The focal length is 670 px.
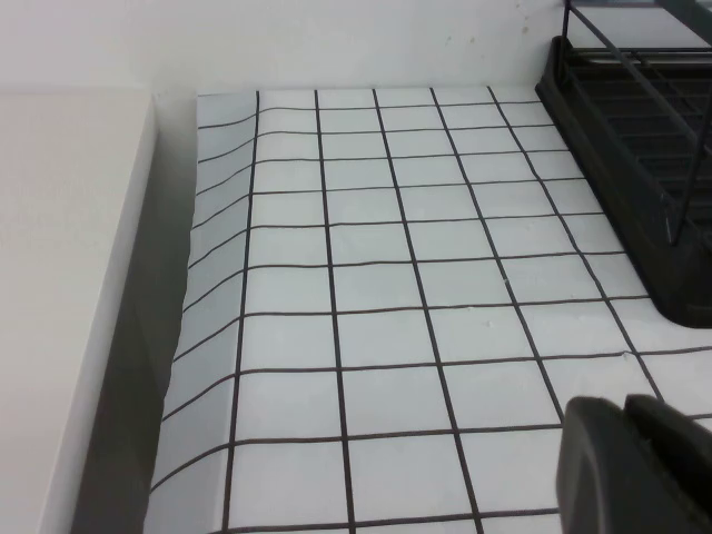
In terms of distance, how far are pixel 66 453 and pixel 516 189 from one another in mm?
348

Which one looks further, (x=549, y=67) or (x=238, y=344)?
(x=549, y=67)

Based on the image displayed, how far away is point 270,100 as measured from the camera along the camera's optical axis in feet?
2.02

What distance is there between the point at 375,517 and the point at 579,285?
8.06 inches

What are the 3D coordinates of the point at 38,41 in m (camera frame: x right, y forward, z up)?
(-0.270, 0.575, 0.196)

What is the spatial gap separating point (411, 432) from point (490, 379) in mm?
56

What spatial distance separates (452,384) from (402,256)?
110mm

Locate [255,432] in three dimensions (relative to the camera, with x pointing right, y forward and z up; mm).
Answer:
(-51, 334, -78)

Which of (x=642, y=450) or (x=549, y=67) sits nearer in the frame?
(x=642, y=450)

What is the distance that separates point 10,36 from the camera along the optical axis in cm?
57.0

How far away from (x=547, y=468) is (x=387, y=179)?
262 mm

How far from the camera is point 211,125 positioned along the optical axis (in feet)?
1.91

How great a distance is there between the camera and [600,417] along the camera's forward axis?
103mm

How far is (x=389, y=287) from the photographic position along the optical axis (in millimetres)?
418

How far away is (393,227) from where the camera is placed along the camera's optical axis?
0.47 meters

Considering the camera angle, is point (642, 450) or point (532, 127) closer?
point (642, 450)

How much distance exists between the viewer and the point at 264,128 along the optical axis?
57.4cm

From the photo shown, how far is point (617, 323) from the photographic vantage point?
400mm

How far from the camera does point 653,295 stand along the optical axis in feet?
1.36

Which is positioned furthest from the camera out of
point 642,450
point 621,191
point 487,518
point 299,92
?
point 299,92

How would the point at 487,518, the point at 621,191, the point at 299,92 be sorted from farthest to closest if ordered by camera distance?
1. the point at 299,92
2. the point at 621,191
3. the point at 487,518

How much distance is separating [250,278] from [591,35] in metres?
0.39

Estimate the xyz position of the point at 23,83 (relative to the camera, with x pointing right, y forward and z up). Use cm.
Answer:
(-29.3, 59.8, 16.7)
